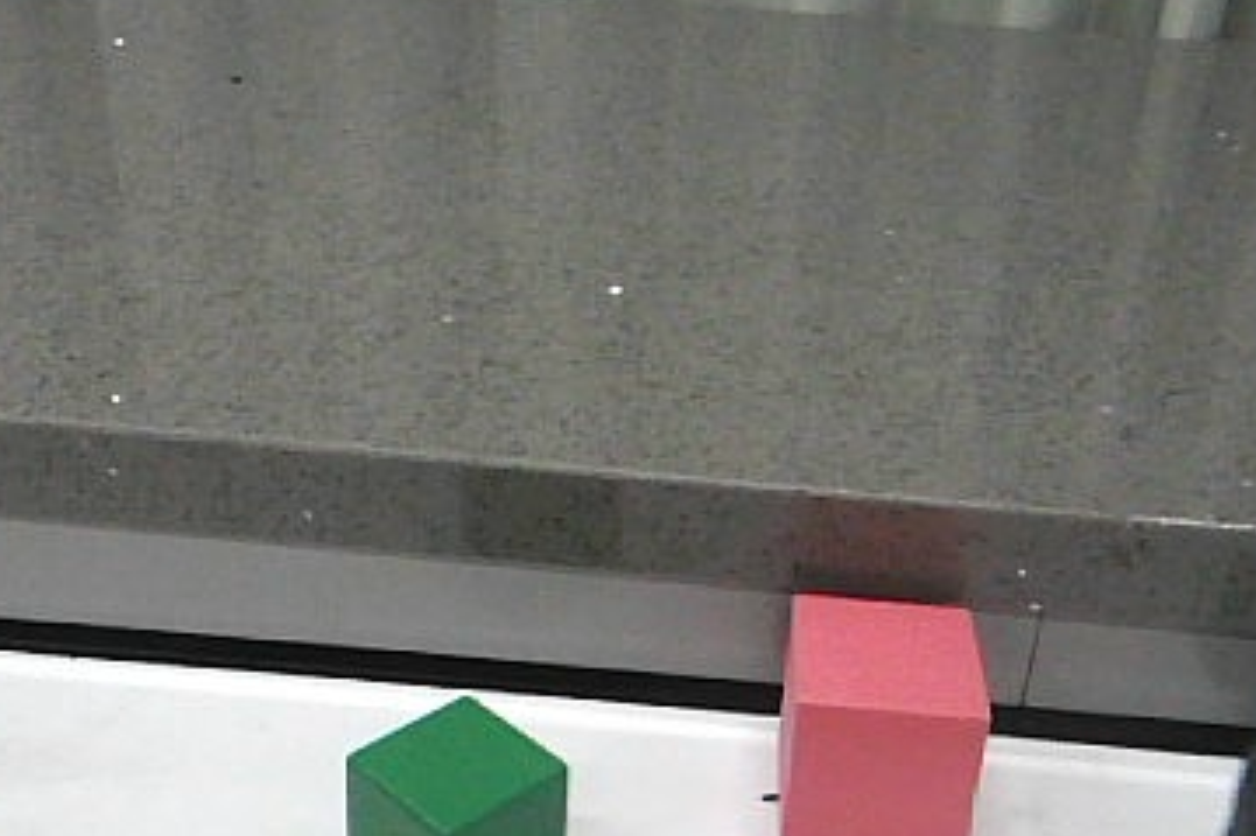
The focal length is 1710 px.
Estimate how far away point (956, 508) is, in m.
0.57
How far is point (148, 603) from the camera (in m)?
0.62
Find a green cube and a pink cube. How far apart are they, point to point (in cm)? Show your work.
Green cube: pixel (456, 813), depth ~ 48.7 cm
Pink cube: pixel (883, 725), depth ~ 52.3 cm
Gap in the image plane ~ 12.8 cm
Depth gap = 52.3 - 48.7 = 3.6 cm
Straight-line distance = sqrt(gap in the image plane**2 + depth gap**2) = sqrt(12.8**2 + 3.6**2) = 13.3 cm
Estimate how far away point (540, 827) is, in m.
0.51
